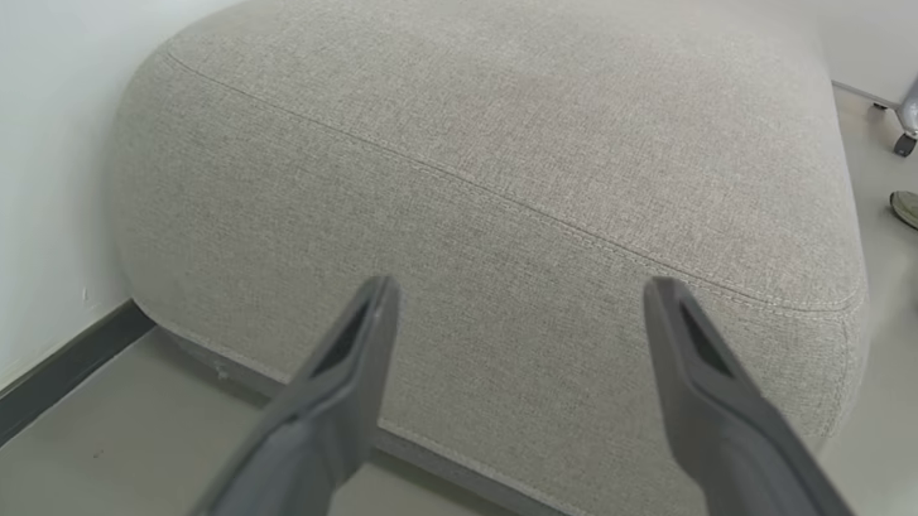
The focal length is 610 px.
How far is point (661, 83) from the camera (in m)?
0.49
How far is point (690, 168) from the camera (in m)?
0.41
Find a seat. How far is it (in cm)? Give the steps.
Location: (519, 106)
Endpoints: (182, 31), (867, 350)
Span in pixels = √((867 − 182)² + (350 − 31)²) = 756 px
Physical span ≈ 51.3 cm
Depth = focal length × physical span / span in pixels = 610 × 51.3 / 756 = 41.4 cm
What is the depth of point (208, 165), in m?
0.39
